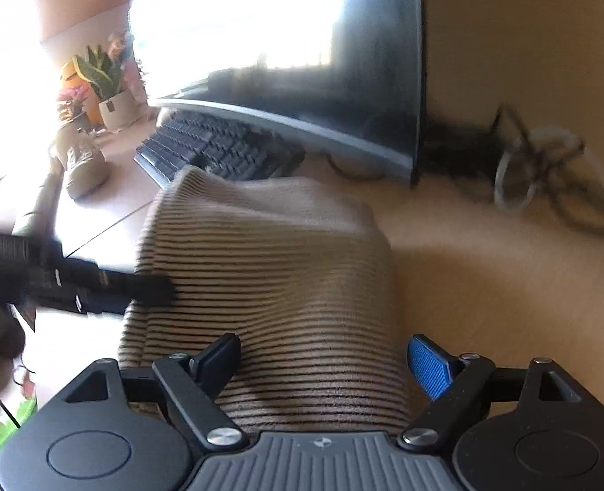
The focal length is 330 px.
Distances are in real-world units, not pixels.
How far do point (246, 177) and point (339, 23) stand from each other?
0.673ft

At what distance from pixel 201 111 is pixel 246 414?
470 millimetres

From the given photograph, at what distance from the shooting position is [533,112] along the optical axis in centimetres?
27.0

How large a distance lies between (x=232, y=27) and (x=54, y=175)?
806 mm

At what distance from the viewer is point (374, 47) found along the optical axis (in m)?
0.170

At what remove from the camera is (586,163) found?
0.229 metres

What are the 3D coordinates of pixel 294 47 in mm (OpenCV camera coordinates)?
(-8, -158, 234)

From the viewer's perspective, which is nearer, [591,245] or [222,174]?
[591,245]

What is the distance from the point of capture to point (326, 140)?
25.0 centimetres

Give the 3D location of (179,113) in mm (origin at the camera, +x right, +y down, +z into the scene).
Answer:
(-256, -275, 625)

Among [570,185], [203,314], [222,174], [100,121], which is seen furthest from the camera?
[100,121]

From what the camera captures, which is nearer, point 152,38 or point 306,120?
point 306,120

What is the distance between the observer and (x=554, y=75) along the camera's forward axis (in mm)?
227

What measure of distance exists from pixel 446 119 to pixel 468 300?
0.868 feet

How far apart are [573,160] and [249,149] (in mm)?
357

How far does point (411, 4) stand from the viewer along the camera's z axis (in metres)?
0.135

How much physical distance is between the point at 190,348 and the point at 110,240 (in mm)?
366

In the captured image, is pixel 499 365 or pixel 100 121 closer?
pixel 499 365

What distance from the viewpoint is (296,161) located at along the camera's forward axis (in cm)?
37.3

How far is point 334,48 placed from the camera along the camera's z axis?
0.654 ft

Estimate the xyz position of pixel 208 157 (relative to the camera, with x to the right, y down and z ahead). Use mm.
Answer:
(-126, -119, 428)

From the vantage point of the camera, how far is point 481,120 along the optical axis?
33.5 cm

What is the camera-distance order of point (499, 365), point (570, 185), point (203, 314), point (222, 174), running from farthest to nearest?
point (222, 174) > point (570, 185) > point (499, 365) > point (203, 314)
